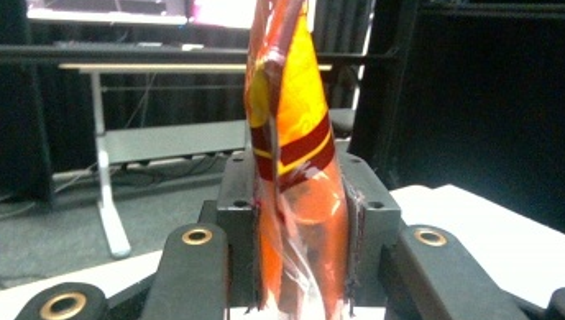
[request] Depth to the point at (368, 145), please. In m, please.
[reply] 1.62
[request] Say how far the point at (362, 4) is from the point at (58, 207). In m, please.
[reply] 2.22
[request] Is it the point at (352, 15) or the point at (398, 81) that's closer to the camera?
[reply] point at (398, 81)
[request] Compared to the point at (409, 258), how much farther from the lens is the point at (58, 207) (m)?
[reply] 1.53
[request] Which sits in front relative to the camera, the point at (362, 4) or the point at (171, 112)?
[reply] point at (171, 112)
